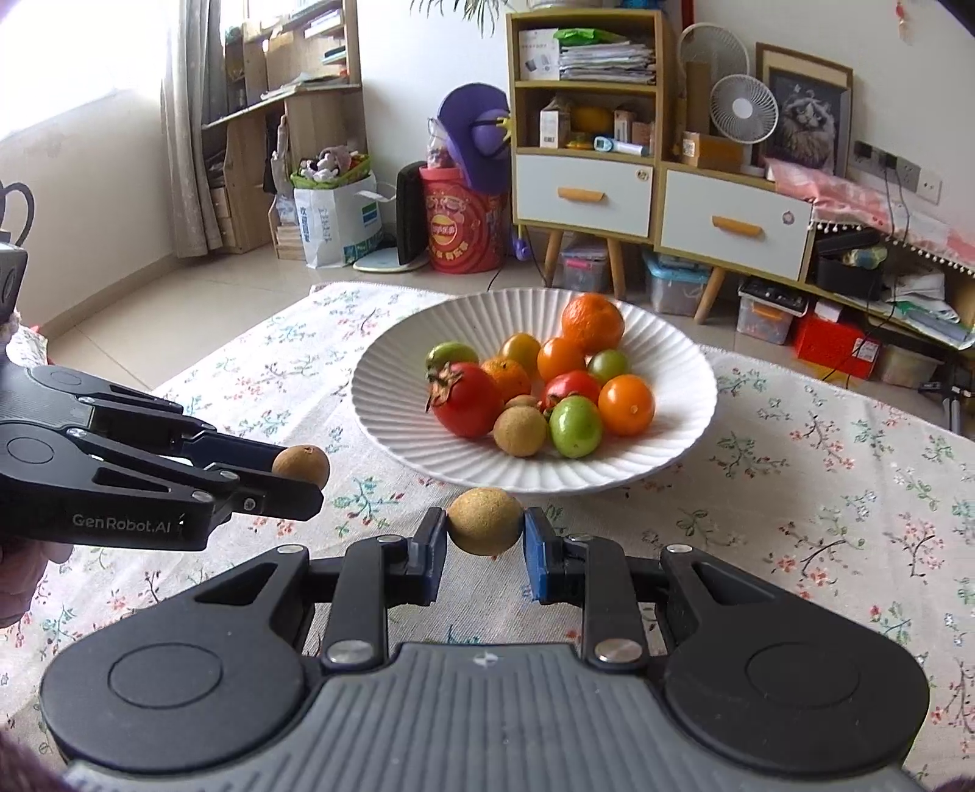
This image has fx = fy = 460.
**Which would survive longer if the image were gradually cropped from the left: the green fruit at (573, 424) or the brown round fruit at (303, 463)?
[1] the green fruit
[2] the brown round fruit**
[1]

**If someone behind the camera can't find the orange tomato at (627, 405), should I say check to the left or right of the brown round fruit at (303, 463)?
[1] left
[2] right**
[2]

